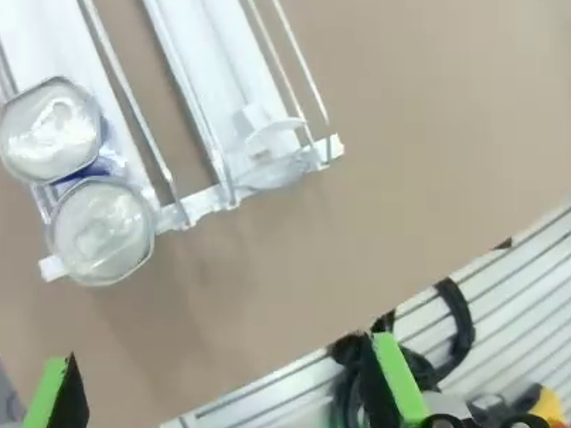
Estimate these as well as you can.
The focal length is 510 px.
Width across the can near (104, 221), please. Give it in inches. A rough figure will do. 2
What depth would a depth sensor at the camera report for the can near (104, 221) (inches)? A rough figure will do. 9
